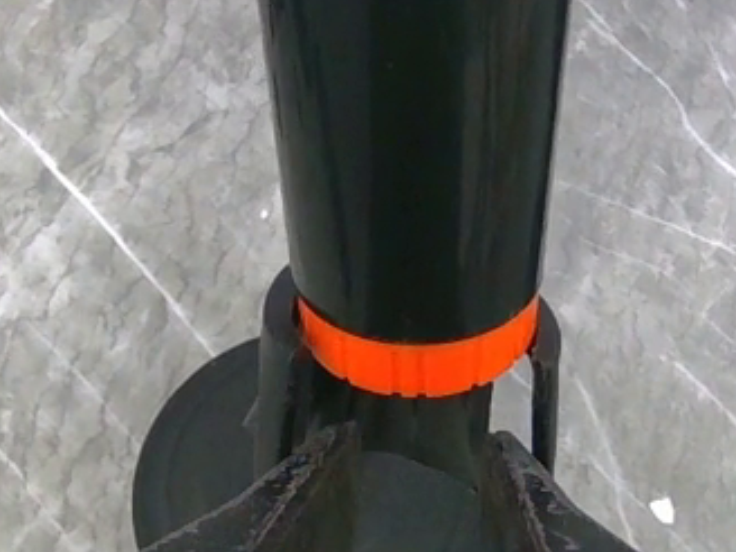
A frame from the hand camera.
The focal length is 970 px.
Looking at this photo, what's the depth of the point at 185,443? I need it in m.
0.315
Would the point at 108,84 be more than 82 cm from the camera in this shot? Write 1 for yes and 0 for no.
0
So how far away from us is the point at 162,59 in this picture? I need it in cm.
40.5
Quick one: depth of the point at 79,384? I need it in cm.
33.4
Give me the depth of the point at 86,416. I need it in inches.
12.9
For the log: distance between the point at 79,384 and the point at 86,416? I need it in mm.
12
